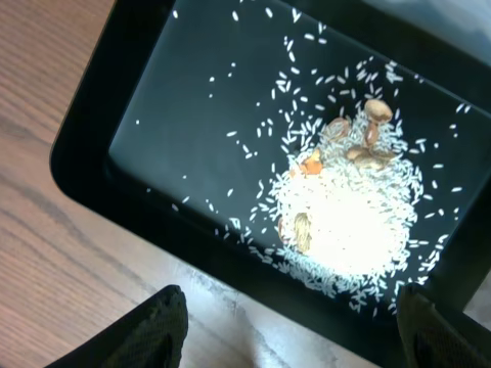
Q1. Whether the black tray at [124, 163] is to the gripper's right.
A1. no

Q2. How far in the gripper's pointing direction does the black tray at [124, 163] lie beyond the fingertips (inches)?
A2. 6.2 in

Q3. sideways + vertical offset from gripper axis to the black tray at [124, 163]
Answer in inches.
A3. left: 4.8 in and down: 0.8 in

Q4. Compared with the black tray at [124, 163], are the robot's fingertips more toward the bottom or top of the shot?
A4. bottom

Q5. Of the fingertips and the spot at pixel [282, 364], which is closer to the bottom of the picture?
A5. the spot at pixel [282, 364]

